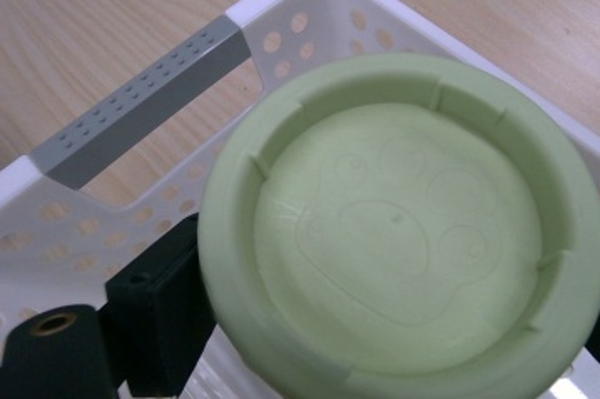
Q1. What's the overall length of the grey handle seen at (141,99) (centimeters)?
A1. Roughly 7.8 centimeters.

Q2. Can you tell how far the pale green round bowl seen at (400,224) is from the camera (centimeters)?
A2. Roughly 7.2 centimeters.

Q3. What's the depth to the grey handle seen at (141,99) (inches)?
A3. Roughly 4.7 inches.

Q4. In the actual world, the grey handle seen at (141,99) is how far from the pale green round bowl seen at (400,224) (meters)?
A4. Roughly 0.100 meters.

